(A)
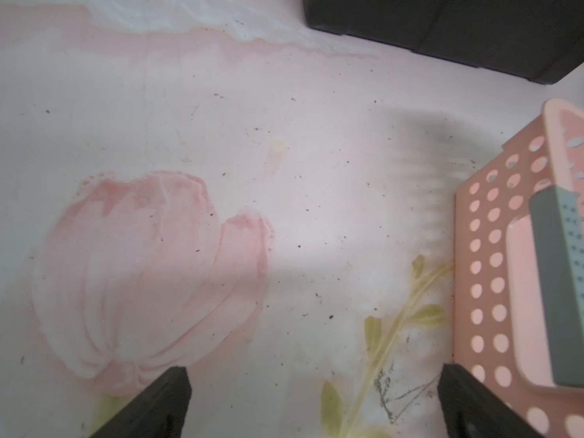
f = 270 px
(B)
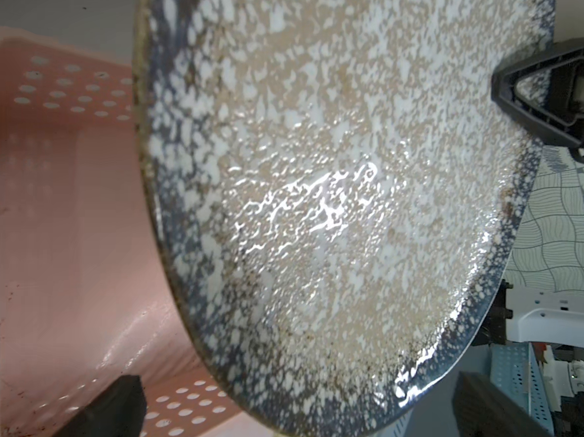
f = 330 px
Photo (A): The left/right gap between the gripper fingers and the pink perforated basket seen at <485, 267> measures 0.104 m right.
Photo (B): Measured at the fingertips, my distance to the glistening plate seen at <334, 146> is 0.079 m.
